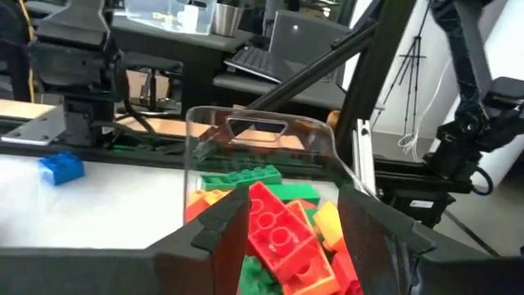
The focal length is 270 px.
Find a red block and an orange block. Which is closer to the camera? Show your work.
Red block: at (282, 240), depth ≈ 16.6 cm
Orange block: at (326, 217), depth ≈ 20.0 cm
Comparison: 16.6 < 20.0
Closer: red block
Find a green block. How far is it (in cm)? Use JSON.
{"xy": [288, 192], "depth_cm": 29.9}
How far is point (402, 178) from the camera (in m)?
0.453
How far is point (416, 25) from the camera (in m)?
2.859
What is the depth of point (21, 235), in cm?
23.0
